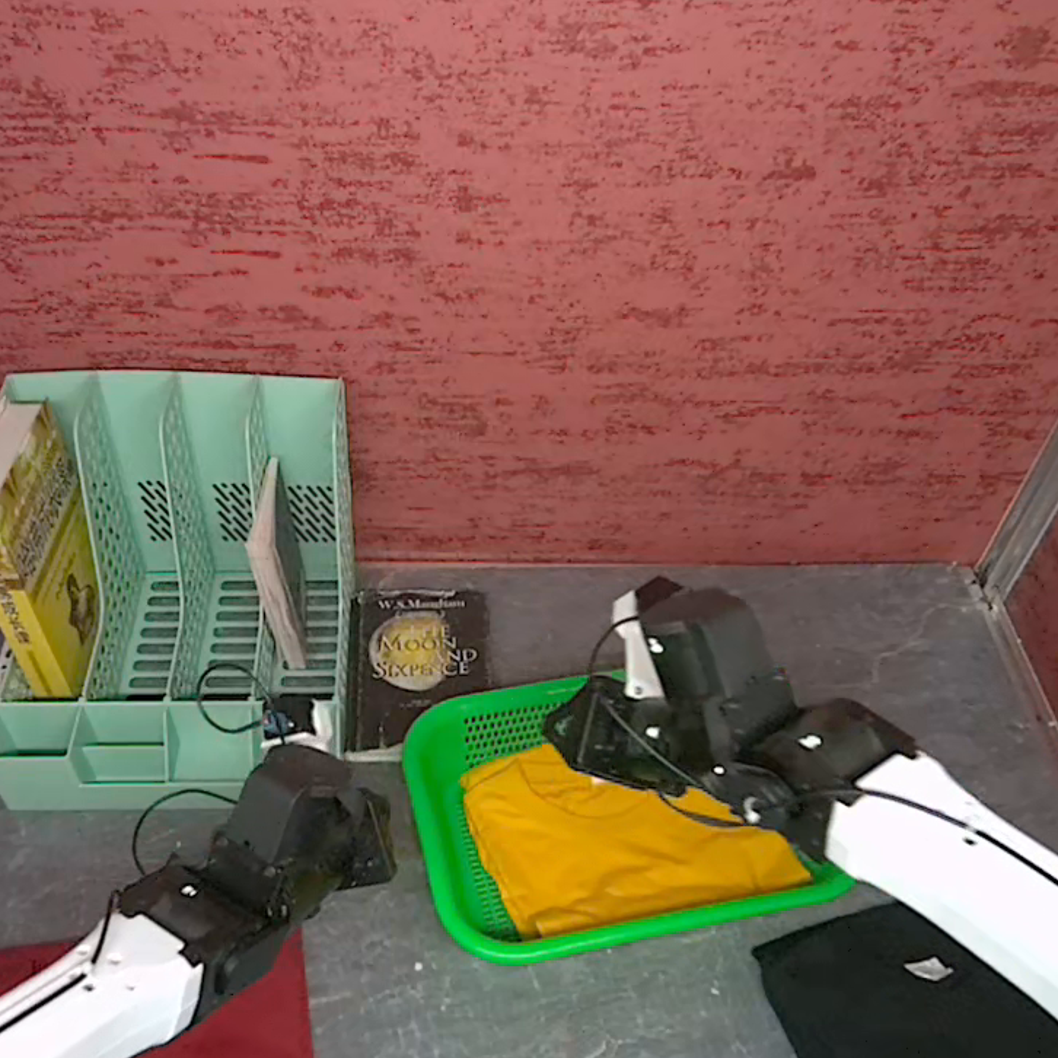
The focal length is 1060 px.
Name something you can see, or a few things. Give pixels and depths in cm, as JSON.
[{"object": "thin grey book", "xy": [273, 544], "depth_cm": 100.0}, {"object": "yellow book", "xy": [21, 535], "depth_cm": 94.8}]
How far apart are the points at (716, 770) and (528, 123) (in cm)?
58.1
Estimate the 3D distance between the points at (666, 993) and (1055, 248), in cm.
76.1
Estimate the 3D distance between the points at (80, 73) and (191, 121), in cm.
8.9
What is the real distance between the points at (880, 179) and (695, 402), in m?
0.261
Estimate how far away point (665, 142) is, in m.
0.881
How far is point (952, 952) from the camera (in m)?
0.532
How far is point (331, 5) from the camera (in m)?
0.803
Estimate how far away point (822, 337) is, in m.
1.034
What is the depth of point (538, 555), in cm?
126.5
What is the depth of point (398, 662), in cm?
112.2
